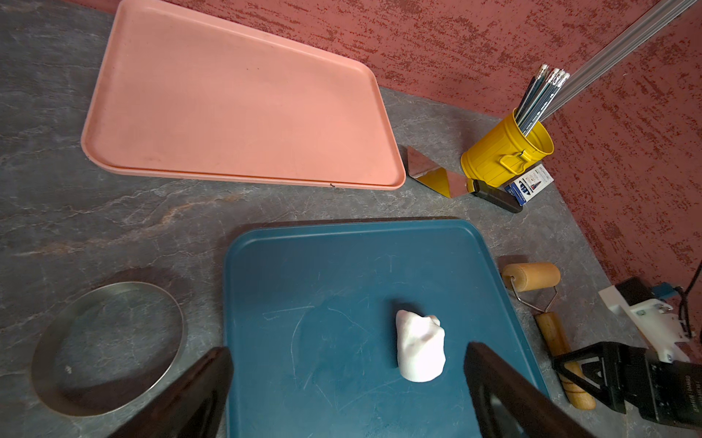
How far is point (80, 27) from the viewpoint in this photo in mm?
291

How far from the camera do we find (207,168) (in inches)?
10.95

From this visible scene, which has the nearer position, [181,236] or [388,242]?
[181,236]

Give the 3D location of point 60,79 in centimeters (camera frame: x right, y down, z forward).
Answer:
(-30.2, -13.6, 25.7)

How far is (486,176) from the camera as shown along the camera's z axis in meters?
0.456

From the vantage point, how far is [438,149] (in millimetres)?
483

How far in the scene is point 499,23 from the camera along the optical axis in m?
0.459

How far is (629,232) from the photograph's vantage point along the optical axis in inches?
21.30

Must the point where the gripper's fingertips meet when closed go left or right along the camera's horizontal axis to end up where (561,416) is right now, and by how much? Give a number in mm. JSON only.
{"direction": "right", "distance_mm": 53}

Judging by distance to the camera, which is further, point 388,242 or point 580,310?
point 580,310

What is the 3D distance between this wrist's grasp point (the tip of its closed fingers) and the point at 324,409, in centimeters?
17.3

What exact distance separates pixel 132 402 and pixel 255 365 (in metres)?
0.084

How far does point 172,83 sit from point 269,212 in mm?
196

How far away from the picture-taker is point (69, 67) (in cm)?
26.6

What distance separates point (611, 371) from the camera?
0.934ft

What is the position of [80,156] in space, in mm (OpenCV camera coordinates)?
(-257, -54, 235)

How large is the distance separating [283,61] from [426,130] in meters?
0.288

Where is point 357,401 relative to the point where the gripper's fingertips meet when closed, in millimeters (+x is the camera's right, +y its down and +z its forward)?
(9, 117, 142)

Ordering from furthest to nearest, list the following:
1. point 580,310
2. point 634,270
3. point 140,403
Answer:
point 634,270 > point 580,310 > point 140,403

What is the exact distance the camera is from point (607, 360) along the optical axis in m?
0.290

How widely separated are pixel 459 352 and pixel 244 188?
0.322m

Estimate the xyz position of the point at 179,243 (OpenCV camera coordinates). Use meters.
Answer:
(-0.163, 0.024, 0.238)

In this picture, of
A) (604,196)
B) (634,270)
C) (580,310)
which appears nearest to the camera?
(580,310)

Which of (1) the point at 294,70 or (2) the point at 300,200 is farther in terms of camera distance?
(1) the point at 294,70

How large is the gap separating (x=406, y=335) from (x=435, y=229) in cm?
17.9

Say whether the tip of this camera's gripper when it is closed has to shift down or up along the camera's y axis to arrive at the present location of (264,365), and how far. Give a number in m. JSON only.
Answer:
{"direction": "down", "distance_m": 0.074}

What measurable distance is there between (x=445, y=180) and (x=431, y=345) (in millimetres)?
286
